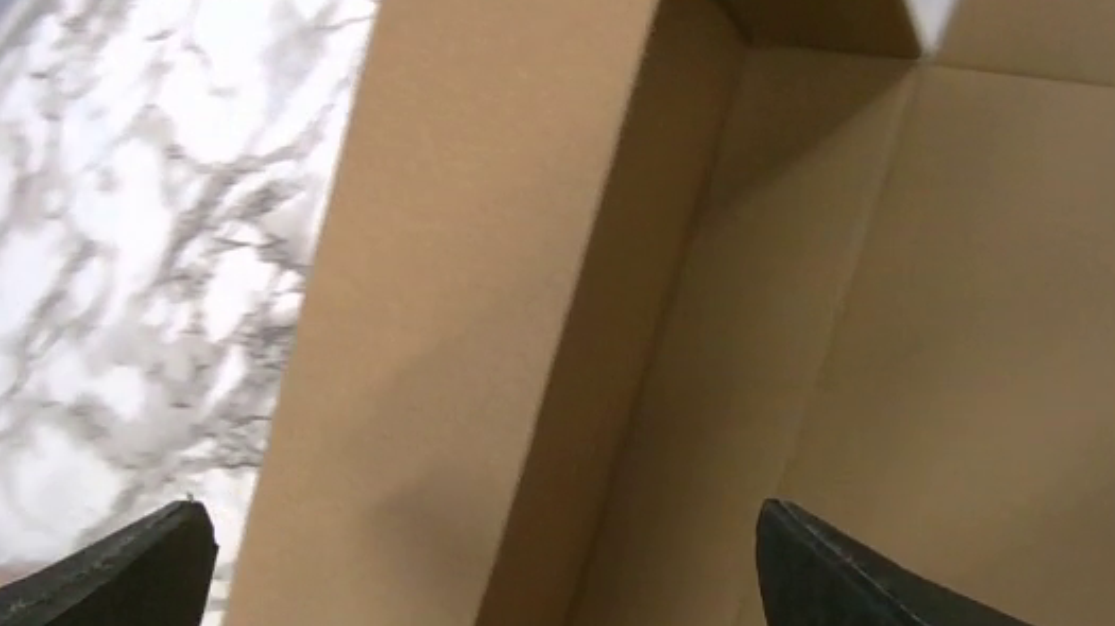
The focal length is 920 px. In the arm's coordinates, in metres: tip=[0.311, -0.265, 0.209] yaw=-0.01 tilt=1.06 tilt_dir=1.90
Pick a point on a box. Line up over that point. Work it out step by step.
Box: at (978, 296)
Spot straight below the gripper: (501, 518)
Offset right in the image ≈ 0.061 m
Offset up in the image ≈ 0.065 m
Image right, in the arm's axes = (cos(yaw), sin(yaw)) = (cos(-0.01), sin(-0.01)) = (1.000, -0.010)
Image up, in the arm's axes = (-sin(yaw), cos(yaw)) = (0.010, 1.000)
Move = offset right × image right + offset up × image up = 0.061 × (1.000, -0.010) + 0.065 × (0.010, 1.000) = (0.062, 0.064) m
Goal = tip + move = (0.311, -0.265) + (0.062, 0.064) = (0.373, -0.201) m
Distance to move = √(0.062² + 0.064²) = 0.089 m
Lined up already (within 0.02 m)? 0.089 ≥ 0.02, so no
